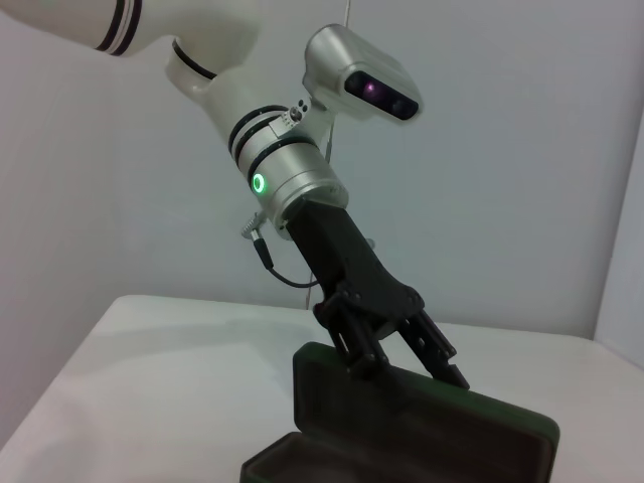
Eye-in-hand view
> Guess how far point (160, 392) is from the lens. (in centimetres)
46.9 cm.
> What depth would a depth sensor at the camera report for point (436, 15)? (in centimetres)
68.0 cm.
> What's the camera depth reading for point (211, 330)? (in centimetres)
62.5 cm.
> I need the actual distance from point (148, 299) to point (436, 15), not the on-screen one. (in centimetres)
45.3 cm.
> I want to know how far point (211, 297) is from the camera. (in centimetres)
72.7 cm.
> how far away is point (200, 174) from the camera in this shot
(in centimetres)
69.1 cm.
> Please determine how far apart point (189, 188) and point (160, 392) are. (in centimetres)
28.8 cm.
> Guess how far point (189, 188) is from the lens. (in centimetres)
69.4 cm.
